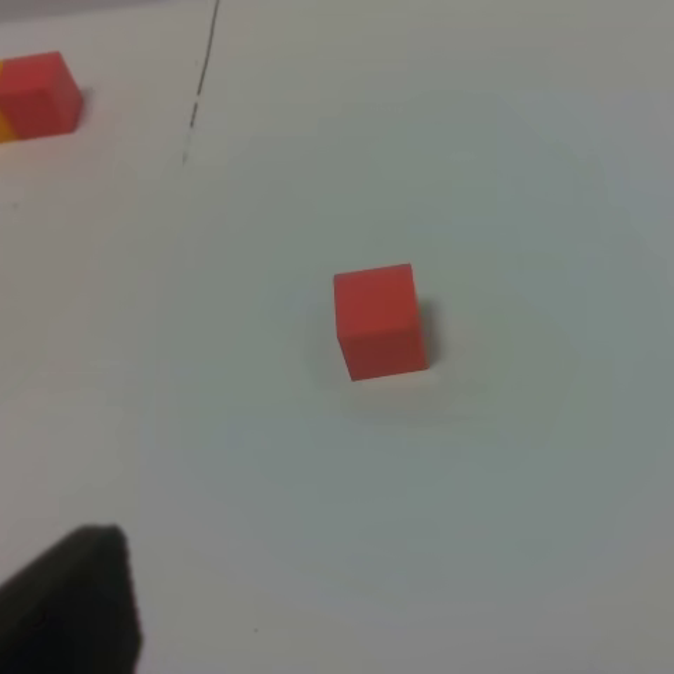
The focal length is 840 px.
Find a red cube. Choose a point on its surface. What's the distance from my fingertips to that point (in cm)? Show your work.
Where the fingertips would meet: pixel (437, 559), depth ≈ 12.0 cm
Red cube: pixel (381, 320), depth ≈ 39.1 cm
Ahead = object depth − fingertip depth = 39.1 − 12.0 = 27.1 cm
Right of the fingertips ≈ -1.5 cm
Down from the fingertips ≈ -4.1 cm
Straight-line distance = √(ahead² + right² + down²) = √(27.1² + (-1.5)² + (-4.1)²) = 27.4 cm
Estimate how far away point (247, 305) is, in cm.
46.1
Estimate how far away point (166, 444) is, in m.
0.413
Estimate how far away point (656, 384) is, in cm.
39.8
